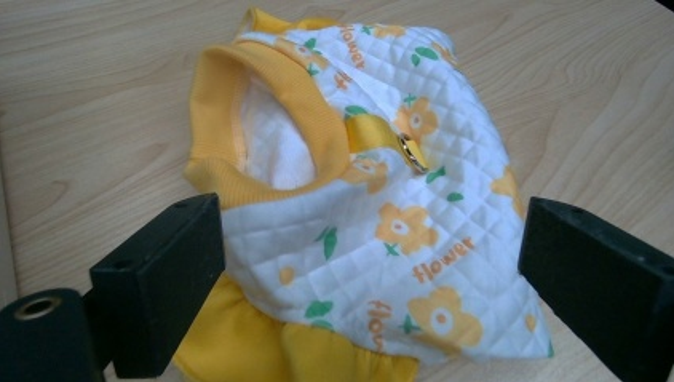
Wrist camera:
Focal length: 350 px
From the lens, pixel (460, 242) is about 150 mm away.
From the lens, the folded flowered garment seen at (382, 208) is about 162 mm away.
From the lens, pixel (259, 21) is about 222 mm away.
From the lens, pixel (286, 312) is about 120 mm away.
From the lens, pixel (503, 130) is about 228 mm away.
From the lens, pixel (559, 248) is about 78 mm away.
